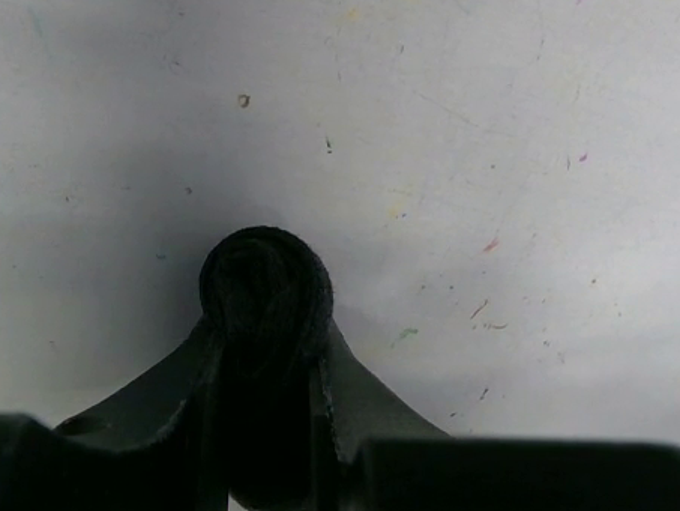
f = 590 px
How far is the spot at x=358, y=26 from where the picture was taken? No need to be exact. The depth is 5 in.
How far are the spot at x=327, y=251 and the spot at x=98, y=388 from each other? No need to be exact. The distance is about 3 in.
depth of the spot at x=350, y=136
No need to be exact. Maybe 6 in.
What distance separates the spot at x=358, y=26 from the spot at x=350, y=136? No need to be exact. Estimated: 1 in.
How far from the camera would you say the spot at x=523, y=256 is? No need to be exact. Approximately 8 in.
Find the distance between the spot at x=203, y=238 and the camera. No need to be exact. The camera is 5 in from the spot at x=203, y=238.
